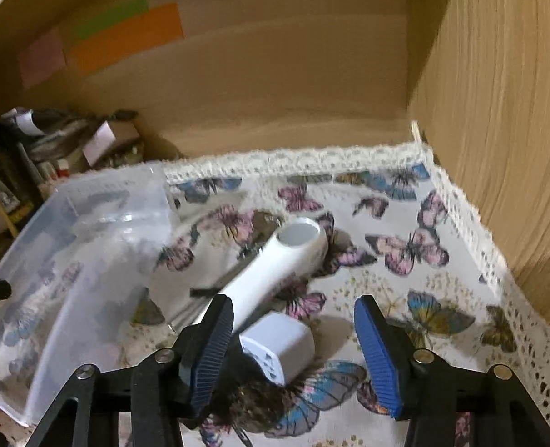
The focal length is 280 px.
Which is farther out, the spot at (134, 394) or the spot at (131, 197)? Reply in plain English. Answer: The spot at (131, 197) is the more distant one.
Distance of the spot at (232, 432) from the lens? Reply in plain English. Answer: About 5.2 inches from the camera.
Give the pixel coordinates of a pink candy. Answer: This photo doesn't show any pink candy.
Compute the depth of the box at pixel (86, 259) in camera coordinates. Reply in plain English. Answer: Close to 10.8 inches.
